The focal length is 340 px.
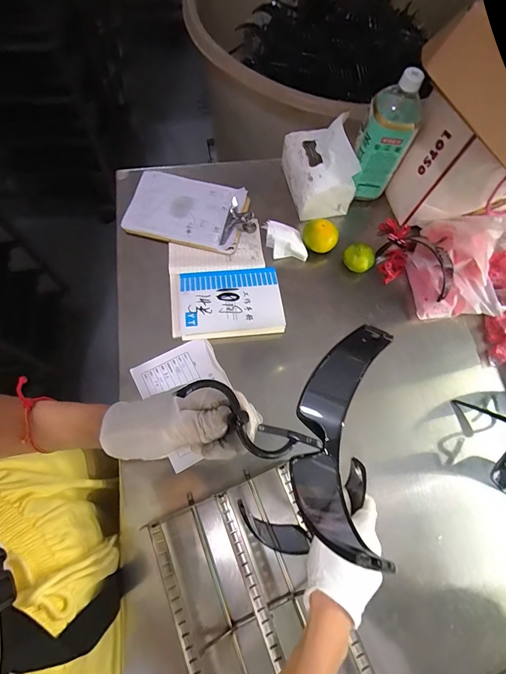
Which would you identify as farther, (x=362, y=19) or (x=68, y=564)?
(x=362, y=19)

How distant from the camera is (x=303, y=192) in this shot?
24.56 inches

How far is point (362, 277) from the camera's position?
0.653m

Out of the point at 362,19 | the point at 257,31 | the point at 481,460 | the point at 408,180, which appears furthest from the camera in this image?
the point at 257,31

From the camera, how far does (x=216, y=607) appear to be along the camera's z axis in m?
0.465

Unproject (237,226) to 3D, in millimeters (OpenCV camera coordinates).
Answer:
(-28, -207, 638)

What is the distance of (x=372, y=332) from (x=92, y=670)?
43.8 centimetres

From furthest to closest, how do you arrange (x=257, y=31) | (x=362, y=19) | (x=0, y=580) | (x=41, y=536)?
(x=257, y=31) → (x=362, y=19) → (x=41, y=536) → (x=0, y=580)

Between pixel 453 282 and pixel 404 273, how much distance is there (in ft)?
0.267

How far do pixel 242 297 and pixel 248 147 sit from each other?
878 mm

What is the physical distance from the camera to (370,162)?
61.1 cm

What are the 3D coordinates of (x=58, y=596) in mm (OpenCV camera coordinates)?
(-182, 243, 321)

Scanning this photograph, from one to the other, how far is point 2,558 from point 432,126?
772 mm

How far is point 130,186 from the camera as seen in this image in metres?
0.718

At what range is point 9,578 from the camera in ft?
0.995

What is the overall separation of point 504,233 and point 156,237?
2.097ft

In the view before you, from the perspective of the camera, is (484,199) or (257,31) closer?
(484,199)

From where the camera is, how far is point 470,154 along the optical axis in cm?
53.0

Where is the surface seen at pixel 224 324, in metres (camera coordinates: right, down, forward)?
(-0.046, -0.021, 0.558)

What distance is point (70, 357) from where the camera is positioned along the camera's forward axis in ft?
3.932

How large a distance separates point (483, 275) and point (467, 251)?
0.050 metres

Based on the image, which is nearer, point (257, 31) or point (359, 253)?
point (359, 253)

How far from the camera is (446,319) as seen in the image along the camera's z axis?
61.9 cm
